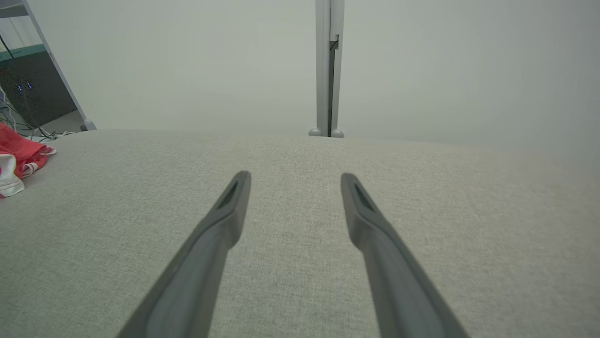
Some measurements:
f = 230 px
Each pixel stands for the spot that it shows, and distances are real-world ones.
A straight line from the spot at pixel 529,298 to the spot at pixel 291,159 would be 282 millimeters long.
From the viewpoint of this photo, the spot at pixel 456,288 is 175 millimeters away.
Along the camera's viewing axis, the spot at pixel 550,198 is 252 millimeters out.
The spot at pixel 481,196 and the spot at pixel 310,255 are 212 millimeters apart.
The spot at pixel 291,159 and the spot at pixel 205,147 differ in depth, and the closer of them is the spot at pixel 291,159.
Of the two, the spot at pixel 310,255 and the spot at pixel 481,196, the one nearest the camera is the spot at pixel 310,255.
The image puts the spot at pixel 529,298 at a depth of 164 millimeters.
